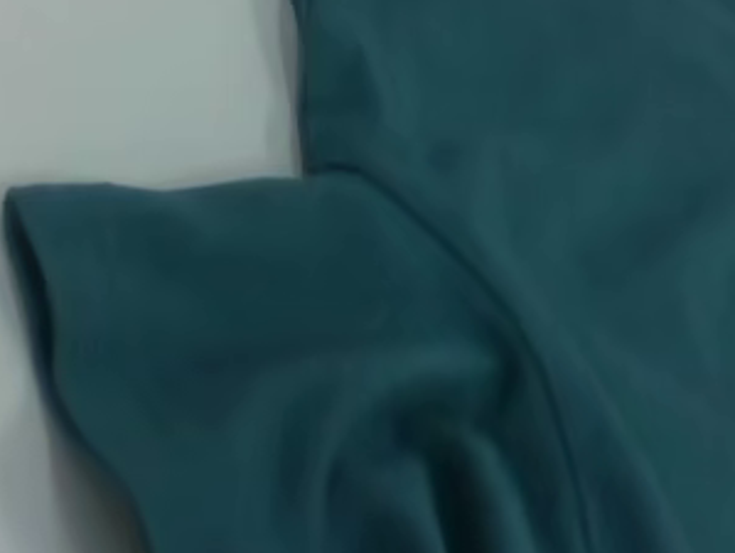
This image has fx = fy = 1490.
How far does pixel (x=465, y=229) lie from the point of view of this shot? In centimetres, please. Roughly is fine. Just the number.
33

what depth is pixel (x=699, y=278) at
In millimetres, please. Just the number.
379

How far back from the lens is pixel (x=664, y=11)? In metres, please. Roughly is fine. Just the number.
0.45

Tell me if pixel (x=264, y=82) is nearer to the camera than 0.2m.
Nope.

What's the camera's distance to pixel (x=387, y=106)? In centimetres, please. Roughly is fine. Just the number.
34

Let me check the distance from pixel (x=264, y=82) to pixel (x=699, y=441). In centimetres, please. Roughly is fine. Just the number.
12

